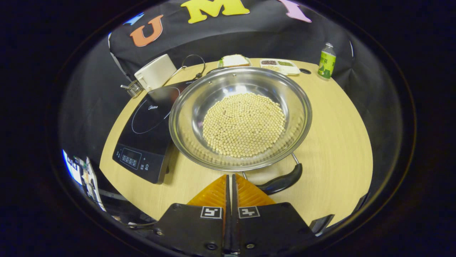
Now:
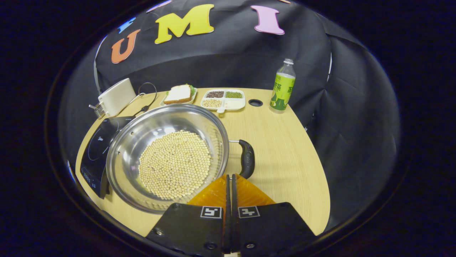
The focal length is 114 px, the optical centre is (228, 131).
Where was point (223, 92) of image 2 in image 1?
[275, 61]
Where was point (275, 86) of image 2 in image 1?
[322, 60]
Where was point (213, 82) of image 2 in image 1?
[259, 55]
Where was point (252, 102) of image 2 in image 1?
[303, 71]
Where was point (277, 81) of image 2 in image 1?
[323, 57]
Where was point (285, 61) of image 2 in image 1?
[326, 44]
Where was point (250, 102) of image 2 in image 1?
[301, 70]
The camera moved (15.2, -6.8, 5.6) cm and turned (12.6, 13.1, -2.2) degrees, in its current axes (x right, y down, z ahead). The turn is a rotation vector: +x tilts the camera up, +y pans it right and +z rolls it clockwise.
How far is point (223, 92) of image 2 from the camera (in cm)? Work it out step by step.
Match in image 1: (275, 61)
Lens distortion: too large to triangulate
Depth by eye ≈ 46.7 cm
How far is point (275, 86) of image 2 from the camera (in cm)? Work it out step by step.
Match in image 1: (322, 60)
Lens distortion: too large to triangulate
Depth by eye ≈ 32.1 cm
